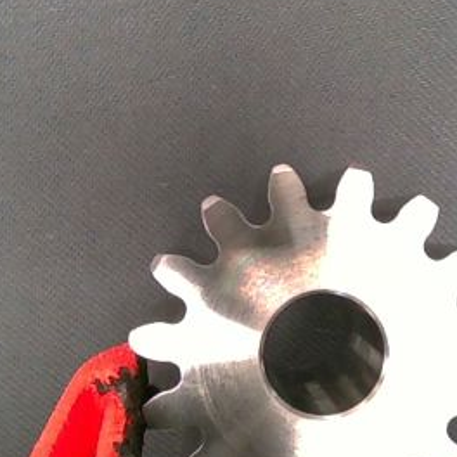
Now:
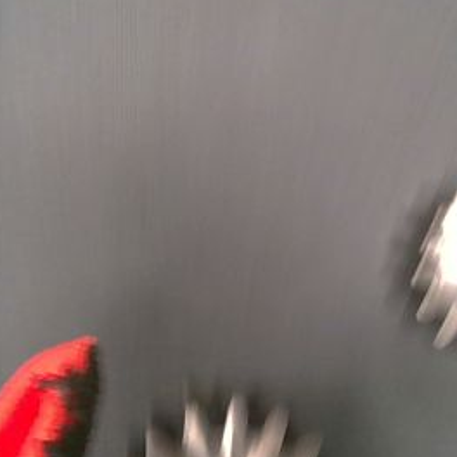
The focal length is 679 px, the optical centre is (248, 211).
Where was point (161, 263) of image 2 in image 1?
[210, 66]
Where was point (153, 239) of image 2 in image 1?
[199, 29]
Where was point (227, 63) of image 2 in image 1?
out of view
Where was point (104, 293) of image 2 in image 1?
[124, 103]
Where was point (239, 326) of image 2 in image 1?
[315, 166]
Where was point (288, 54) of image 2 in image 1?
out of view
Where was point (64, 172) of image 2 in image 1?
out of view
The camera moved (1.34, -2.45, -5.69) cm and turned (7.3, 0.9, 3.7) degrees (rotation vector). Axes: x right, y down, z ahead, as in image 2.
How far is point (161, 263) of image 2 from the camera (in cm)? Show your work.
Same point in image 1: (210, 66)
Lens distortion: small
With the camera's turn undone = (210, 66) rotated by (-7.3, -0.9, -3.7) degrees = (194, 157)
Disparity in y = 157 − 263 = -106 px
Pixels from centre = 157 − 211 = -54 px
Depth = (focal length × move down − pixels from centre × move ahead) ÷ disparity = (679 × (-2.45) − (-54) × (-5.69)) ÷ (-106) = (-1663.55 − 307.26) ÷ (-106) = -1970.81 ÷ (-106) = 18.6 cm
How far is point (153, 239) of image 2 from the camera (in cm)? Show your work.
Same point in image 1: (199, 29)
Lens distortion: small
With the camera's turn undone = (199, 29) rotated by (-7.3, -0.9, -3.7) degrees = (181, 123)
Disparity in y = 123 − 239 = -116 px
Pixels from centre = 123 − 211 = -88 px
Depth = (focal length × move down − pixels from centre × move ahead) ÷ disparity = (679 × (-2.45) − (-88) × (-5.69)) ÷ (-116) = (-1663.55 − 500.72) ÷ (-116) = -2164.27 ÷ (-116) = 18.7 cm
